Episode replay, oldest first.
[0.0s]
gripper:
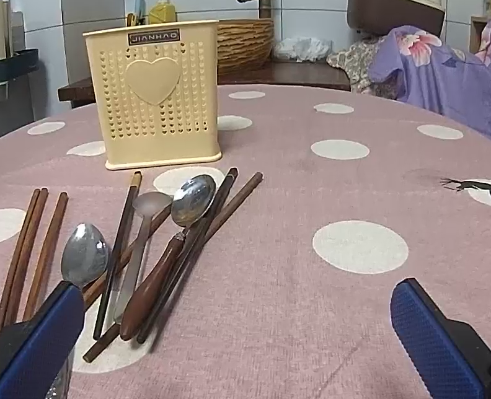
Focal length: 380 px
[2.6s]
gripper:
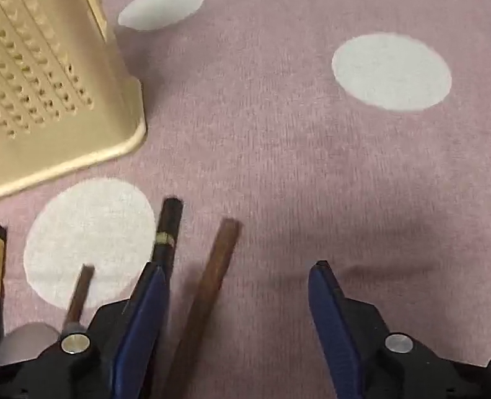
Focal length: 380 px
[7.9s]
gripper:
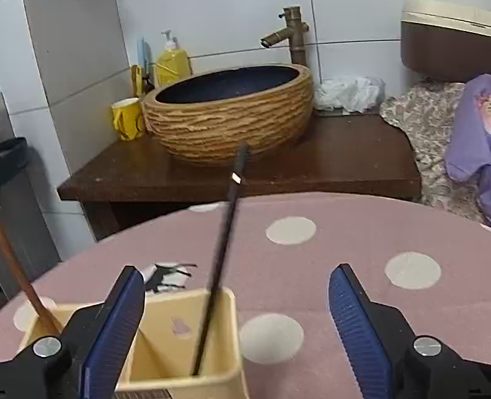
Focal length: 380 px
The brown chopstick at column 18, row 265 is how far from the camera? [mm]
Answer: 223
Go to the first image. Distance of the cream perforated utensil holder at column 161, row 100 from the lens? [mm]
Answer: 384
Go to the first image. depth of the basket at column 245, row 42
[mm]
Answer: 915
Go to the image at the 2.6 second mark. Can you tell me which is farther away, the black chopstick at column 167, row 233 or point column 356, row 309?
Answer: black chopstick at column 167, row 233
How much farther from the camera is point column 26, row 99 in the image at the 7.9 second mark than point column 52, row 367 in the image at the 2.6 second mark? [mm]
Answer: 738
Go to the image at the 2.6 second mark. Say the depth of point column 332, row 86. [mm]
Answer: 195
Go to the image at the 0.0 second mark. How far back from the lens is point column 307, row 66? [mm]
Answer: 1060
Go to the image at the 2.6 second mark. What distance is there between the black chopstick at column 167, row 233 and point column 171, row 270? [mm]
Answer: 15
